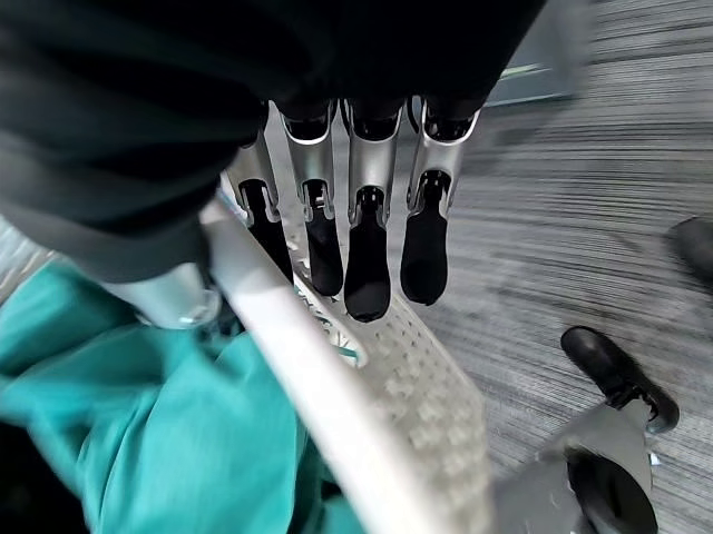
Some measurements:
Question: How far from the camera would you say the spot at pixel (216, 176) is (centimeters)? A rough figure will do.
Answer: 7 centimetres

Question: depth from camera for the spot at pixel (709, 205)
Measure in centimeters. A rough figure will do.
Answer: 47 centimetres

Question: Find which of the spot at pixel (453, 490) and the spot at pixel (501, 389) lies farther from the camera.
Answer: the spot at pixel (501, 389)

